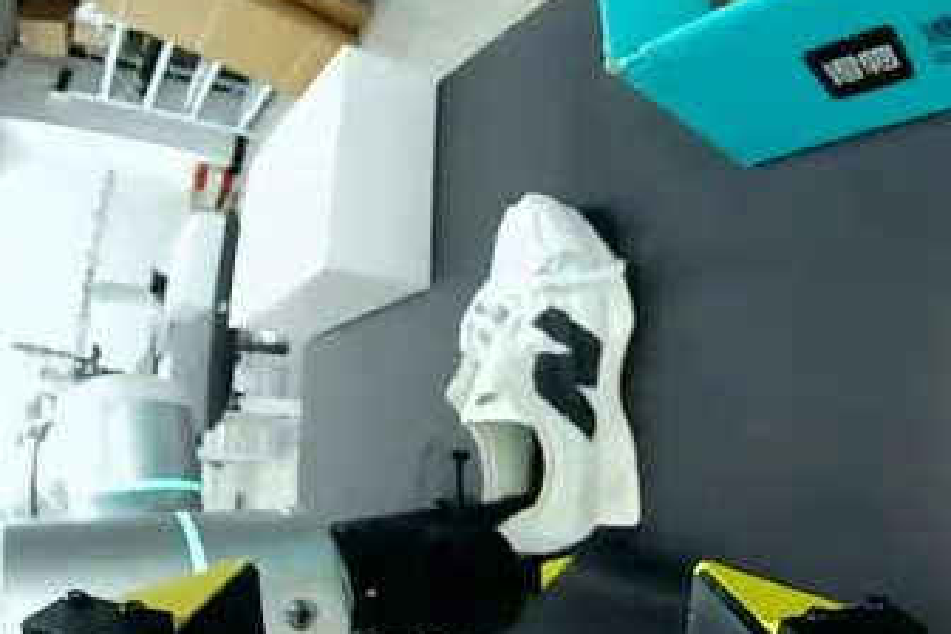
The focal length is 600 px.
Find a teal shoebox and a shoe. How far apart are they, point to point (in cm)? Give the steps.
Teal shoebox: at (788, 46), depth ≈ 25.0 cm
Shoe: at (547, 329), depth ≈ 42.8 cm
Difference across the image ≈ 18.0 cm
Depth difference = 42.8 − 25.0 = 17.8 cm
Straight-line distance = √(difference across the image² + depth difference²) = √(18.0² + 17.8²) = 25.3 cm
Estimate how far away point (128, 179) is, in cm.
417.9
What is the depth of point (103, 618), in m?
0.072
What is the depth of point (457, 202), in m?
0.684
